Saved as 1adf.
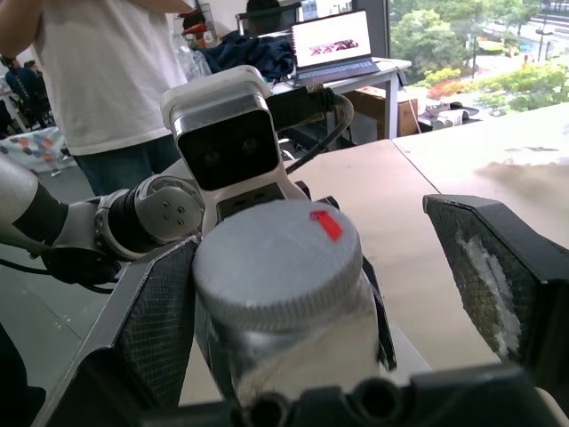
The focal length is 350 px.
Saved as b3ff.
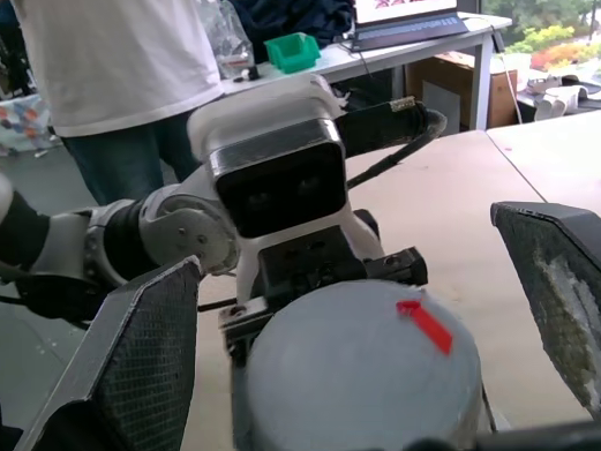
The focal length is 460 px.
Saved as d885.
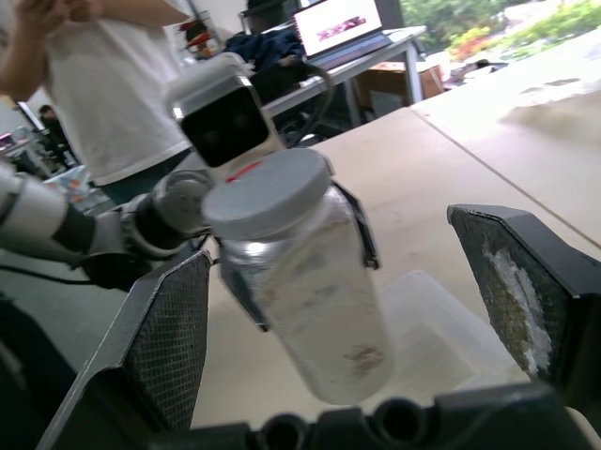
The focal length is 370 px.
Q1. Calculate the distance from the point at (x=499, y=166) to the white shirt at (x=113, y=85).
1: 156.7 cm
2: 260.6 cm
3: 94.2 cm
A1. 3: 94.2 cm

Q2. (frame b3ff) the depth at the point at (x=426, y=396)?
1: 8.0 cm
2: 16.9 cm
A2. 1: 8.0 cm

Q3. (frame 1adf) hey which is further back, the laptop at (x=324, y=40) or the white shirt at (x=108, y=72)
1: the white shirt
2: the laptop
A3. 2: the laptop

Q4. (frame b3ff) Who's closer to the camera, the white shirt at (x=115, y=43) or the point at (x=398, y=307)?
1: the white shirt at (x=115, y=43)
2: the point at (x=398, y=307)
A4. 2: the point at (x=398, y=307)

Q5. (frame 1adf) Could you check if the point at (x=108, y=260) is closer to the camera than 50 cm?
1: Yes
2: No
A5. 1: Yes

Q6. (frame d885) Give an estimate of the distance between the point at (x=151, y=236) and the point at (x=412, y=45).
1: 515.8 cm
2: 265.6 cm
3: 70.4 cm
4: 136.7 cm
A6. 4: 136.7 cm

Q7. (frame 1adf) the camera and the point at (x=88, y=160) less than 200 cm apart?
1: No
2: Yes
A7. 2: Yes

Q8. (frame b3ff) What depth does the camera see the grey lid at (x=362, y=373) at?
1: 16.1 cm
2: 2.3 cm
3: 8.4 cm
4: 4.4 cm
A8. 3: 8.4 cm

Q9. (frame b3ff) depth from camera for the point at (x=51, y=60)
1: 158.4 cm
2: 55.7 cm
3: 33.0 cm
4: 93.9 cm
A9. 4: 93.9 cm

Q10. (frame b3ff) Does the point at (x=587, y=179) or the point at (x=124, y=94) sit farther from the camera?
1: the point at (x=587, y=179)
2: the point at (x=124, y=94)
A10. 2: the point at (x=124, y=94)

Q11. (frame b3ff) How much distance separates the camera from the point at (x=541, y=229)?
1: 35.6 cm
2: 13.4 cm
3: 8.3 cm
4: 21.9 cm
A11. 3: 8.3 cm

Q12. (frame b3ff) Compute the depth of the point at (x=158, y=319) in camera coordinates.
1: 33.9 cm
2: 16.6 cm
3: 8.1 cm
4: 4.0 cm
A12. 3: 8.1 cm

